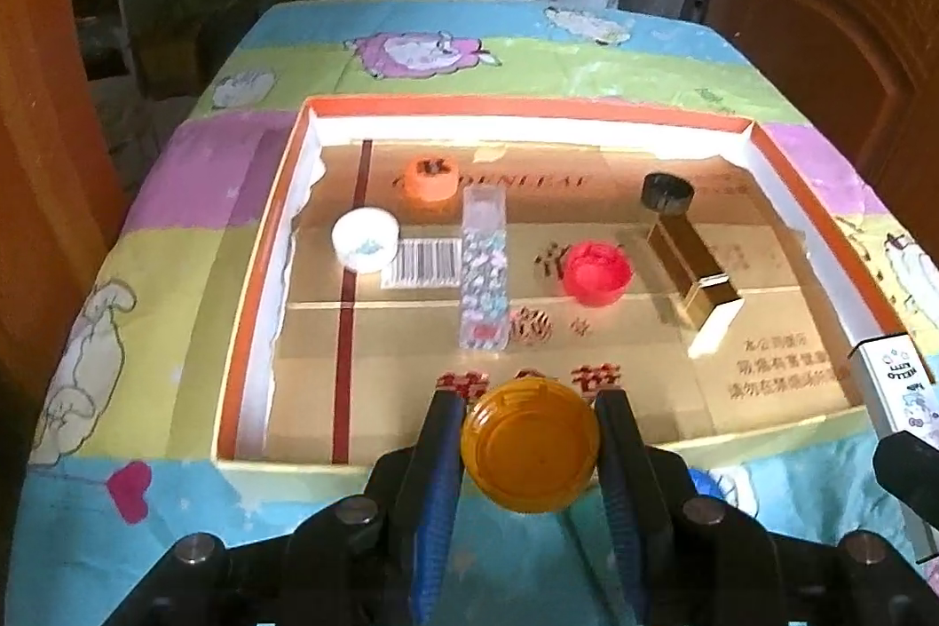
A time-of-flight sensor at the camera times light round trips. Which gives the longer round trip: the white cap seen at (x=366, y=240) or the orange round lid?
the white cap

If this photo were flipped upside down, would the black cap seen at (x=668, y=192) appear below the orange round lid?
yes

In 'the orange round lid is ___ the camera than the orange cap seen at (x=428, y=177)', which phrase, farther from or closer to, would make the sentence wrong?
farther from

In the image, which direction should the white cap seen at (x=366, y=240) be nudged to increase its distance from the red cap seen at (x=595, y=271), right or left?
left

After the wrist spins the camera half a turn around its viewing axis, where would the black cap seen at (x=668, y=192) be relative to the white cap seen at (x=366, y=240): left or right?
left

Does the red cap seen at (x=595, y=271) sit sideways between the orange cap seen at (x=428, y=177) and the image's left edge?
no

